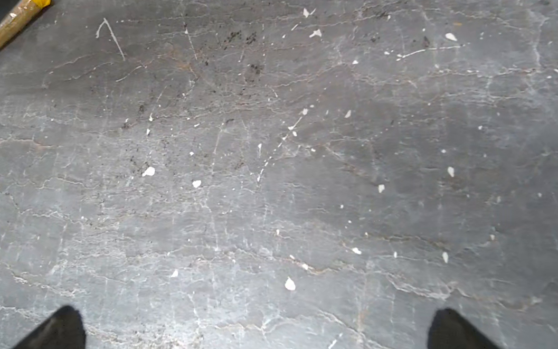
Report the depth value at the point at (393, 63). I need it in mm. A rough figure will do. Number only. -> 296
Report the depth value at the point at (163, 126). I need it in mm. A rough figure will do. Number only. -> 337
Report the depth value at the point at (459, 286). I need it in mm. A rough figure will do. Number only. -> 258
